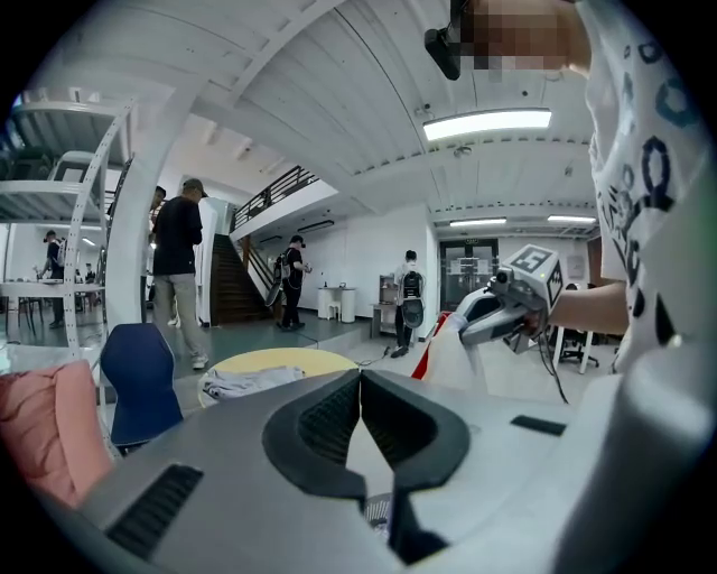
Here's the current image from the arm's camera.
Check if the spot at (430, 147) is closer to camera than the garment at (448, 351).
no
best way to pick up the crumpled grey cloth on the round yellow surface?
pinch a fold and lift gently
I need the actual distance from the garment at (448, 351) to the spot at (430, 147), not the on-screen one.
About 8.6 ft, straight-line.
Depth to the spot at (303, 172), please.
I'd say 11.6 ft.
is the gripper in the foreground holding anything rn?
No, its black jaws look empty.
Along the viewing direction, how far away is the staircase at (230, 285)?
It's roughly 11.8 ft from the lens.
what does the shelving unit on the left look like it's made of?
painted metal, by the look of it
